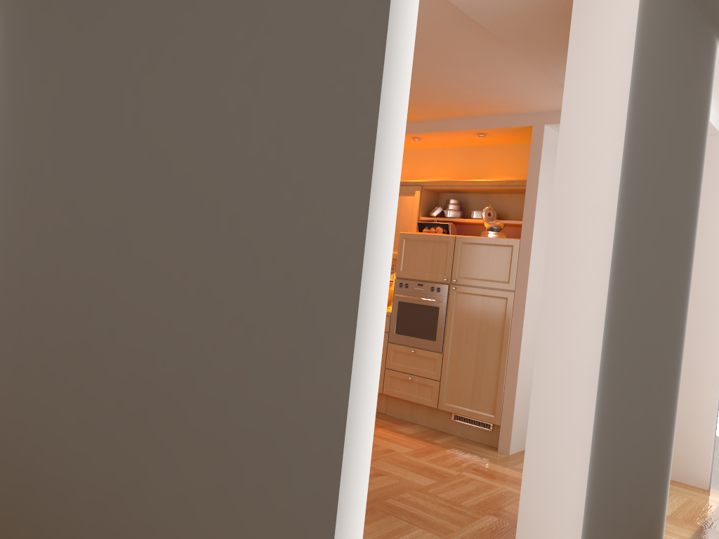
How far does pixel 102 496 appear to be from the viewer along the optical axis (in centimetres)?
196

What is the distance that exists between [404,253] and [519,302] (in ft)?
3.97

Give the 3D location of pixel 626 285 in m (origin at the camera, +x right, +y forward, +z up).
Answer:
(1.04, 2.43, -0.06)

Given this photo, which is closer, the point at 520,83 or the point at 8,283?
the point at 8,283

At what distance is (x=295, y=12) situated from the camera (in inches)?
59.9

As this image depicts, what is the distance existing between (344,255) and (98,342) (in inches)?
43.0

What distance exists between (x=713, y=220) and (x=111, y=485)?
14.5ft

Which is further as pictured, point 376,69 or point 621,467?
point 621,467

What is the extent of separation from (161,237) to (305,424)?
2.53ft

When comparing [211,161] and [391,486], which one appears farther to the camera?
[391,486]

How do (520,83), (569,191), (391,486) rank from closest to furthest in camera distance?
(569,191) < (391,486) < (520,83)

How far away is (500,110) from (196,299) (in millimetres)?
3842

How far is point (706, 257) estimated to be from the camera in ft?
15.1

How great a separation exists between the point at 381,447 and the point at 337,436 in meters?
3.53

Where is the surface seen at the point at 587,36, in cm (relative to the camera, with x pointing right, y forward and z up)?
(87, 238, 89)

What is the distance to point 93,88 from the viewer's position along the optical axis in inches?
85.4

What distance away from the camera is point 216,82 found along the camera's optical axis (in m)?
1.71

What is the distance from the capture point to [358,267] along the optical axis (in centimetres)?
134

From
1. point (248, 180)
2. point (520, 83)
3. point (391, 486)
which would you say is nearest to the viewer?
point (248, 180)

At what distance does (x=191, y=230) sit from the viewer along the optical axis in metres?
1.75

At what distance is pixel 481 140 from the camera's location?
5662 mm

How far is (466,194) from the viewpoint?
19.6ft

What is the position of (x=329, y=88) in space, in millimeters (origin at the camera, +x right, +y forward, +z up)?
(-69, 1431, 416)
